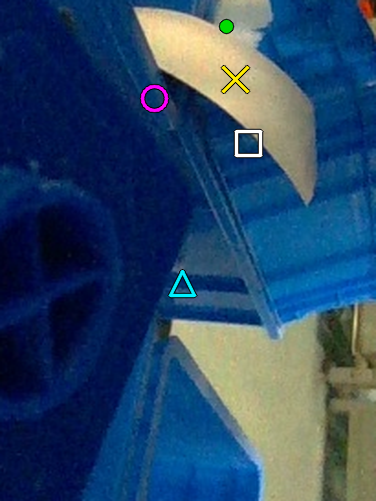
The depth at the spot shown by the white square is 64.2 cm.
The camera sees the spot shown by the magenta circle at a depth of 52.2 cm.
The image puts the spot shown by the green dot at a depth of 67.2 cm.
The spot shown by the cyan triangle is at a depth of 89.0 cm.
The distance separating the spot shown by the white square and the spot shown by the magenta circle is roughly 14.3 cm.
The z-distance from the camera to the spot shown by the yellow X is 55.0 cm.
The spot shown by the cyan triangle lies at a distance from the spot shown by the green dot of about 33.0 cm.
